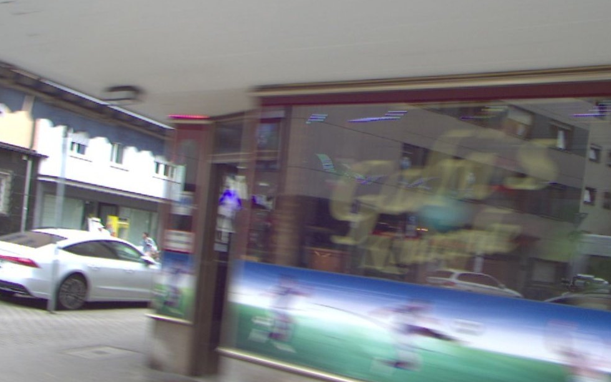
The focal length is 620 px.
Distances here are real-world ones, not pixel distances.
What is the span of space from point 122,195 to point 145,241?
7.69ft

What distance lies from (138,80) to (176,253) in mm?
1723

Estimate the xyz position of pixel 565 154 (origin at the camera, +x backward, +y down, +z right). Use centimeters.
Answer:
(-814, -45, 340)

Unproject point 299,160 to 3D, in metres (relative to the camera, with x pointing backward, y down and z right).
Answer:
(-4.77, -0.22, -0.05)

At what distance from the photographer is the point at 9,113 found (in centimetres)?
667

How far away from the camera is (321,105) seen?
4.48 meters

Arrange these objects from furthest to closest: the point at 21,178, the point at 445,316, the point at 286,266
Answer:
the point at 21,178, the point at 286,266, the point at 445,316

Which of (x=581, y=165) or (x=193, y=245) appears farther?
(x=581, y=165)

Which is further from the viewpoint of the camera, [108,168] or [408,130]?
[108,168]

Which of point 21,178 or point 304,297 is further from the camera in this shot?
point 21,178

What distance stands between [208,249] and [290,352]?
8.06ft

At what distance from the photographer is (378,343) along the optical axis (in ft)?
13.1

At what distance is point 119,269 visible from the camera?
1224 centimetres

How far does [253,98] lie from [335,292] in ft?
5.25

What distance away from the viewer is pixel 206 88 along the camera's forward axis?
5089mm

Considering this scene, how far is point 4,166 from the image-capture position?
22003 millimetres

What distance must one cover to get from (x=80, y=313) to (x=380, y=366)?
8448mm

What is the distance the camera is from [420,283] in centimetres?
395

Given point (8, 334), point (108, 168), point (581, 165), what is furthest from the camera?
point (108, 168)

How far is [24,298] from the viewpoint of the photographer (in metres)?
12.0

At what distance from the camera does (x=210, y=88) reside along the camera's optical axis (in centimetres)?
509

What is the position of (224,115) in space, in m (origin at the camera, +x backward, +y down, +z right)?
(-5.95, -0.68, -0.77)

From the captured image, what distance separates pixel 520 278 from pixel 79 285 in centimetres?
904
